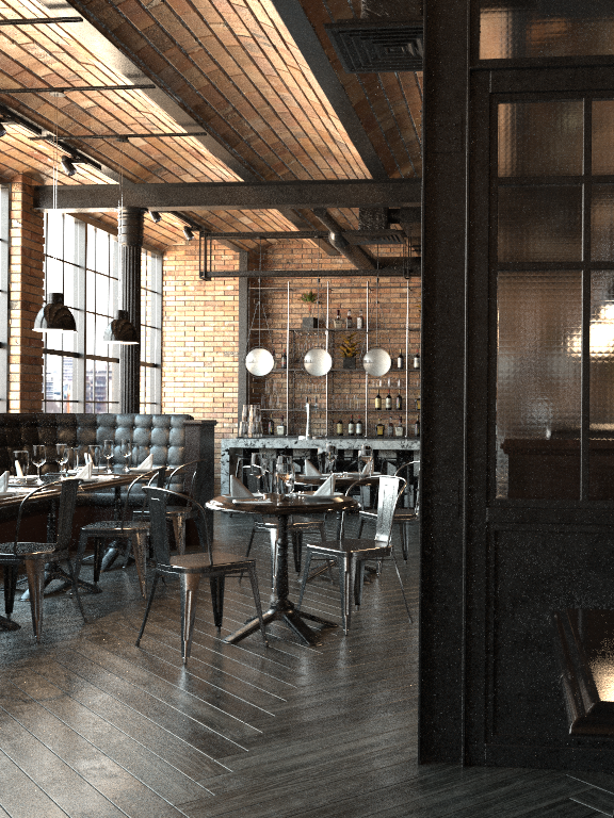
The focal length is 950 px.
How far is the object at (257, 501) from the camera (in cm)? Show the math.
Endpoints: (231, 500), (277, 500)
True span ≈ 24.6 cm
Span in pixels = 277 - 231 = 46 px
Depth = focal length × true span / span in pixels = 950 × 24.6 / 46 = 508.0 cm
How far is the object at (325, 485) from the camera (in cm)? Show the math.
Endpoints: (337, 474), (316, 496)
True span ≈ 17.2 cm
Span in pixels = √((337 - 316)² + (496 - 474)²) = 30 px
Depth = focal length × true span / span in pixels = 950 × 17.2 / 30 = 544.7 cm
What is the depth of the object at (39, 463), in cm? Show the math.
Endpoints: (38, 444), (38, 481)
True span ≈ 24.3 cm
Span in pixels = 481 - 444 = 37 px
Depth = focal length × true span / span in pixels = 950 × 24.3 / 37 = 623.9 cm
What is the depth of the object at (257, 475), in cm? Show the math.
Endpoints: (256, 453), (256, 492)
True span ≈ 22.5 cm
Span in pixels = 492 - 453 = 39 px
Depth = focal length × true span / span in pixels = 950 × 22.5 / 39 = 548.1 cm
